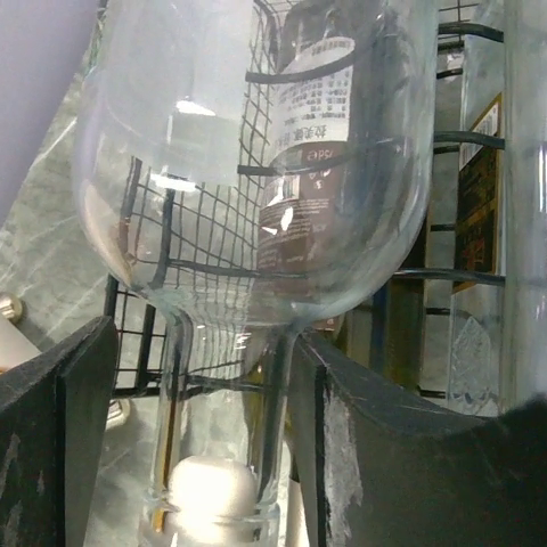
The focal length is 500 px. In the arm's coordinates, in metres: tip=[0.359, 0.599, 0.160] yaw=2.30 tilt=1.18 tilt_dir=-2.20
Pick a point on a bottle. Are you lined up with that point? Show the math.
Bottle: pixel (480, 219)
Going straight down, the gripper lands at: (199, 333)
Error right in the picture ≈ 0.082 m
Error up in the picture ≈ 0.048 m
Picture right, in the arm's axes = (cos(yaw), sin(yaw)) = (cos(2.30), sin(2.30)) = (-0.666, 0.746)
Picture up, in the arm's axes = (-sin(yaw), cos(yaw)) = (-0.746, -0.666)
Move = error right × picture right + error up × picture up = 0.082 × (-0.666, 0.746) + 0.048 × (-0.746, -0.666) = (-0.090, 0.029) m
Target = tip + move = (0.359, 0.599) + (-0.090, 0.029) = (0.269, 0.628) m
Distance to move = √((-0.090)² + 0.029²) = 0.095 m
Lined up (within 0.02 m)? 0.095 ≥ 0.02, so no
